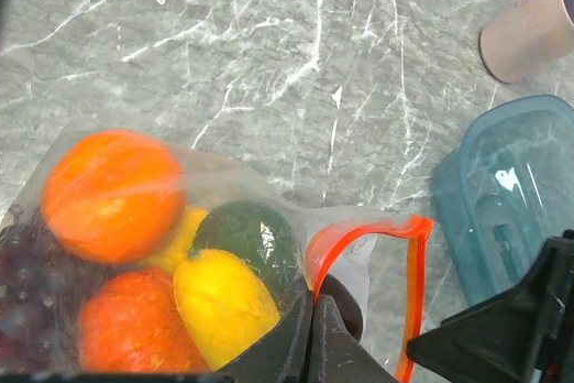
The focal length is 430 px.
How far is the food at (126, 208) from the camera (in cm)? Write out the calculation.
True size ≈ 7.1 cm
Edges: (69, 151), (161, 243)
Size in the image = √((161 − 69)² + (243 − 151)²) = 130 px
Depth = focal length × true size / size in the image = 430 × 7.1 / 130 = 23.5 cm
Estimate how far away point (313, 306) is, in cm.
13.0
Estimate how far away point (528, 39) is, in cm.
50.4
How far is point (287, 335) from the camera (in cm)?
10.3
